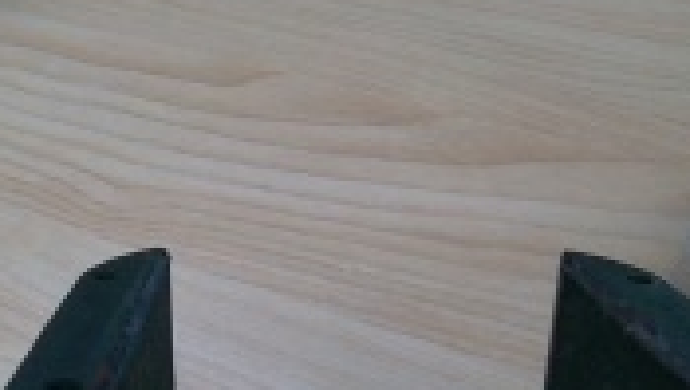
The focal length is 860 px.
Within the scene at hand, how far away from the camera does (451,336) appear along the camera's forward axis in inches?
7.14

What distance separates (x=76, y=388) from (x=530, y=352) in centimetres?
12.5

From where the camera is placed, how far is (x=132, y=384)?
7.9 centimetres

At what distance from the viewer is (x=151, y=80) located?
10.14 inches

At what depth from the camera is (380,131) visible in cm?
24.1

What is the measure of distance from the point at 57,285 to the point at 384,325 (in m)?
0.07

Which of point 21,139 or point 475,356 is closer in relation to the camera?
point 475,356

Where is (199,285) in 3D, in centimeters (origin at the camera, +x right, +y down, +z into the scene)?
(-3.3, 2.0, 19.0)

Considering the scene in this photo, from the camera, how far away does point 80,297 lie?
0.09m

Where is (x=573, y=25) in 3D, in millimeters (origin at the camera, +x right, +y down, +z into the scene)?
(74, -55, 294)

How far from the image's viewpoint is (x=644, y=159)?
0.771ft

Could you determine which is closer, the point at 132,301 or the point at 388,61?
the point at 132,301

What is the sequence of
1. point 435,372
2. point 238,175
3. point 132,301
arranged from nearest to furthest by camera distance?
point 132,301, point 435,372, point 238,175

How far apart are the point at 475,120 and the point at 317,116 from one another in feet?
0.14

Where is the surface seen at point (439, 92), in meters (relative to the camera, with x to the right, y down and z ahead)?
(0.027, -0.029, 0.258)

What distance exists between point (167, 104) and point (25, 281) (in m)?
0.08

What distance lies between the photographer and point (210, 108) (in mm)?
247

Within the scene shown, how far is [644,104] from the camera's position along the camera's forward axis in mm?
257

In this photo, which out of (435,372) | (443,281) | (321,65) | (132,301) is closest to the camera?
(132,301)

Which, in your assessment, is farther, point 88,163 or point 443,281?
point 88,163

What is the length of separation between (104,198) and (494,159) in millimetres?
102

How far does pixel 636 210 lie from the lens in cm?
21.8

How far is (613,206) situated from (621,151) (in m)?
0.03
